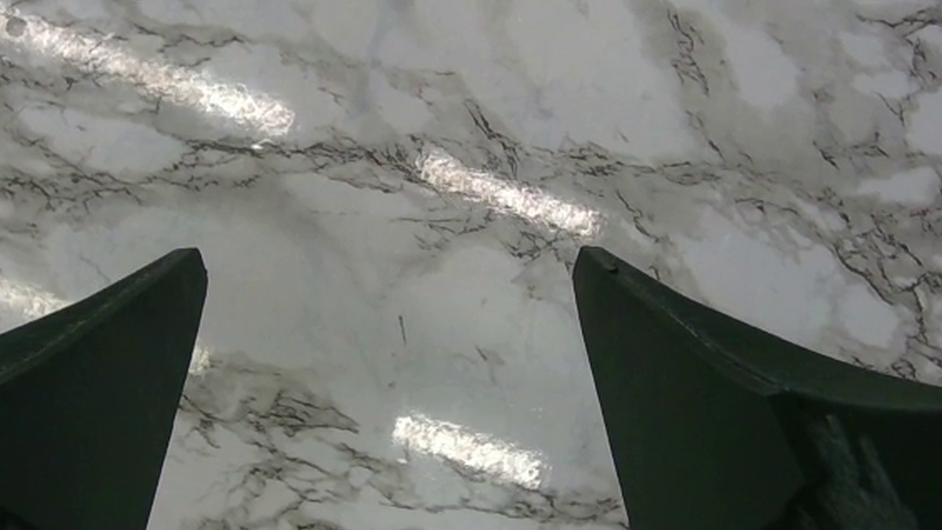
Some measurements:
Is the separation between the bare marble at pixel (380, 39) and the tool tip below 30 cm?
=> Yes
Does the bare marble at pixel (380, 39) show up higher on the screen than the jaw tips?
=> Yes
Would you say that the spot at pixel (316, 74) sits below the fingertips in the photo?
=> No
